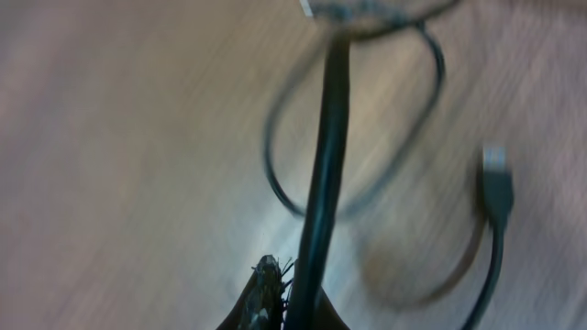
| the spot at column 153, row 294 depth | 221 mm. |
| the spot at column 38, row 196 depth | 278 mm. |
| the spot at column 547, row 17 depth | 184 mm. |
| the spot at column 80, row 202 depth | 262 mm. |
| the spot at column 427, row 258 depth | 176 mm. |
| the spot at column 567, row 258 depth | 157 mm. |
